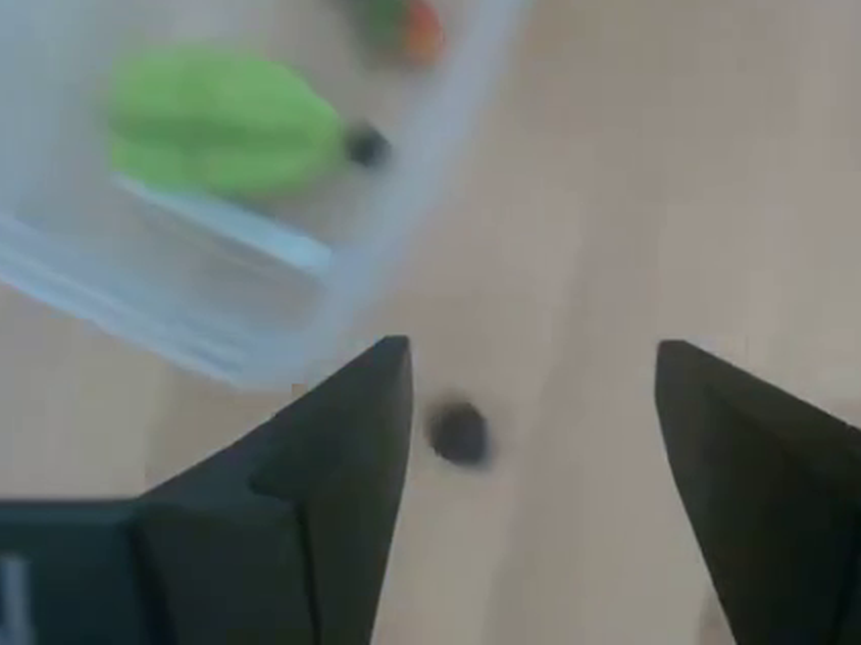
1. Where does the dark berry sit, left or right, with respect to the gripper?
Left.
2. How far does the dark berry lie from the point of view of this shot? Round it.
About 26 cm.
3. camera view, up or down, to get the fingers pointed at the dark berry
Down.
